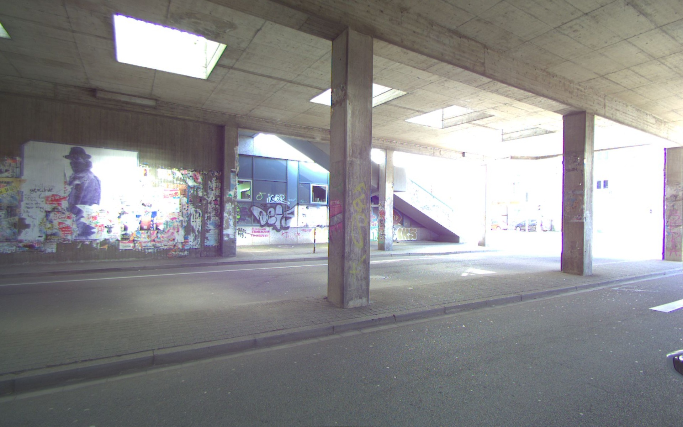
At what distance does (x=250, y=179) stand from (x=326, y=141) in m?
11.6

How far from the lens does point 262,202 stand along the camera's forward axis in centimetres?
1673

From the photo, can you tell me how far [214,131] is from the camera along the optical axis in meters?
12.2

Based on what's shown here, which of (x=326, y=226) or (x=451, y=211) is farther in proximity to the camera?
(x=451, y=211)

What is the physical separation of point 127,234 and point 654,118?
56.5 ft

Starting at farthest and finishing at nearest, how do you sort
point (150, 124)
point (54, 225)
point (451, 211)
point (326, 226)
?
point (451, 211)
point (150, 124)
point (54, 225)
point (326, 226)

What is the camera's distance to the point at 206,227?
12.1 metres

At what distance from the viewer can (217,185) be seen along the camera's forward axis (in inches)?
485

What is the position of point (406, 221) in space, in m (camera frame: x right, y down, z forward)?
(3.79, 0.29, 21.41)

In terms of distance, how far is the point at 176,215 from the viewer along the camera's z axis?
1163 centimetres

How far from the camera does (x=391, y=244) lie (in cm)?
1714

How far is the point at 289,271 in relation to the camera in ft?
29.9

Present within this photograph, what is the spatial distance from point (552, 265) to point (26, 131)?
15.7 meters

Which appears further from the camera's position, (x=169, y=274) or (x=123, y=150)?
(x=123, y=150)

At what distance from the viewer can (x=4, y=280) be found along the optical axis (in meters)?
7.58

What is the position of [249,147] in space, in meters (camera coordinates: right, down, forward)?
(-4.38, -3.08, 16.27)

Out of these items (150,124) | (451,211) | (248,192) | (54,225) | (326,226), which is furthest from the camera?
(451,211)

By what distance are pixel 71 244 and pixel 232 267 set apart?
4846mm

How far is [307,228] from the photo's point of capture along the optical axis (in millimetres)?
17967

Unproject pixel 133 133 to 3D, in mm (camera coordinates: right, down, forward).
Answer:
(-6589, -2490, 10944)

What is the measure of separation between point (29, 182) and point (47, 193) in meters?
0.49

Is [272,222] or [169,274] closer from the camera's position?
[169,274]

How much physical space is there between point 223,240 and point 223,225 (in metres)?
0.48
